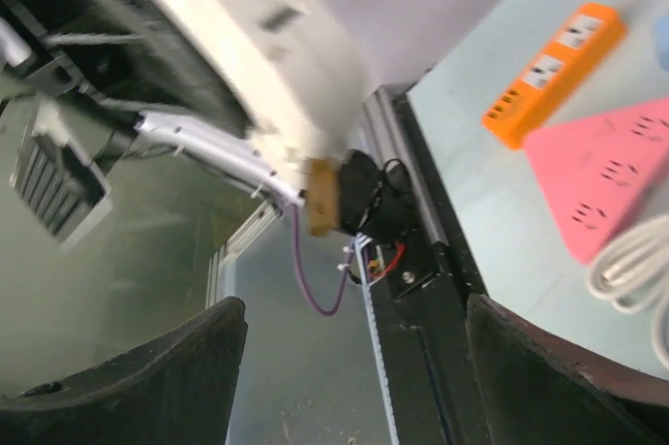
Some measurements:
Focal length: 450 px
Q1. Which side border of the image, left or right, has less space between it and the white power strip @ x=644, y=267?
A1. right

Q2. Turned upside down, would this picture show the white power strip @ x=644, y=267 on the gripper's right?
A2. no

